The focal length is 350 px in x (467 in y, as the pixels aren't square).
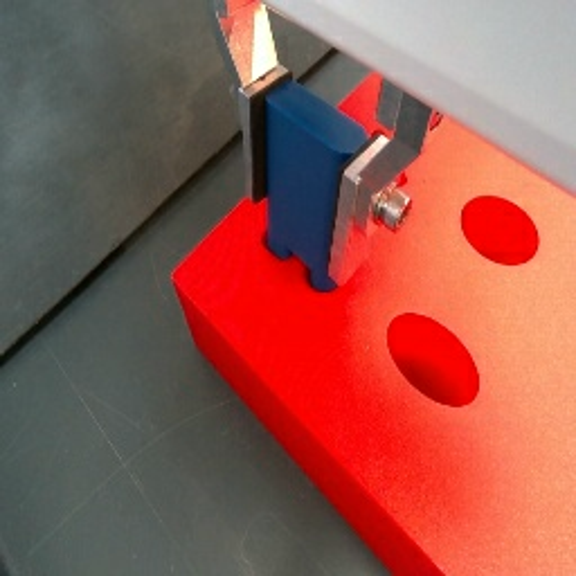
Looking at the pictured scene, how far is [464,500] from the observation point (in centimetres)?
11.7

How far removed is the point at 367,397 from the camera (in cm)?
13.5

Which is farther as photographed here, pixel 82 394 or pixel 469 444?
pixel 82 394

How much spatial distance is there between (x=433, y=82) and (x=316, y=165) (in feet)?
0.192

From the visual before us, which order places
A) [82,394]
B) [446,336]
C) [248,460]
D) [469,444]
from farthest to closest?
1. [82,394]
2. [248,460]
3. [446,336]
4. [469,444]

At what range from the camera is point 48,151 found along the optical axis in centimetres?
21.5

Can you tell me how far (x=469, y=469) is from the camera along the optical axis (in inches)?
4.76

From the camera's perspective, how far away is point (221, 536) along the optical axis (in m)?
0.161

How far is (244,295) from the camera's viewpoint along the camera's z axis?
0.525 feet

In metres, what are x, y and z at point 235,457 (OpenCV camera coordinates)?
(-0.023, 0.063, 0.176)

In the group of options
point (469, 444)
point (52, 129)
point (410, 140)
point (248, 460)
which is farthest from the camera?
point (52, 129)

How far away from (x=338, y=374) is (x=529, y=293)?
8.9 cm

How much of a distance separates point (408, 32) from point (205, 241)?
12.6cm

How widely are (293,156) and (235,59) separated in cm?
3.2

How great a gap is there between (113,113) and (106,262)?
0.075 meters

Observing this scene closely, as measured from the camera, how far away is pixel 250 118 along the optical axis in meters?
0.129

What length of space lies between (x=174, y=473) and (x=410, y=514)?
0.371ft

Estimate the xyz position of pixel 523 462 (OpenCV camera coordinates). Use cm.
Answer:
(8.4, 4.5, 12.1)

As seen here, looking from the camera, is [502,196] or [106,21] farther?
[106,21]

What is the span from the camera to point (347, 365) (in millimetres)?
141

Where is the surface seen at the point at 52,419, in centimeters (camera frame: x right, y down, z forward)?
(-12.4, 5.3, 19.0)

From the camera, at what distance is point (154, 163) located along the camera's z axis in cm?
25.1

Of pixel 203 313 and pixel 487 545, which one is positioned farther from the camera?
pixel 203 313
